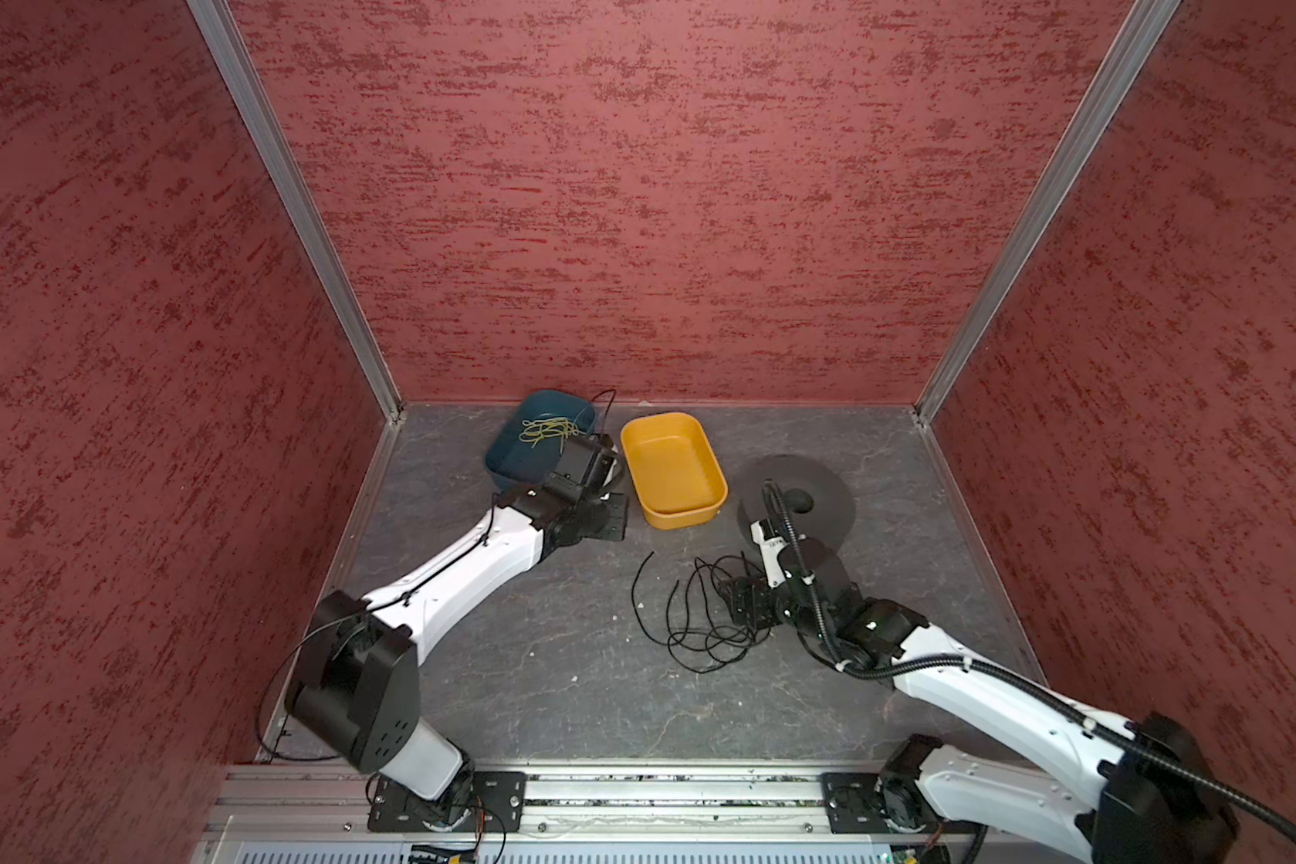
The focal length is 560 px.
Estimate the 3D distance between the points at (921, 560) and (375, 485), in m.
1.065
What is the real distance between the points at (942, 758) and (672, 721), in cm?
35.6
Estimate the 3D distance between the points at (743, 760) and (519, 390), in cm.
83.6
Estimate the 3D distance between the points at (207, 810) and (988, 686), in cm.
96.2
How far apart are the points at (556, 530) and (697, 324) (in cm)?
63.1
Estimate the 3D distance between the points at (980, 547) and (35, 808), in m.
1.362
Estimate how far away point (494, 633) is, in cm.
92.0
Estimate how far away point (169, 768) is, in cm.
67.5
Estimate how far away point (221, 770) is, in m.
0.773
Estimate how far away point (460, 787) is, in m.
0.665
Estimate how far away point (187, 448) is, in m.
0.704
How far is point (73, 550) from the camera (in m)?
0.563
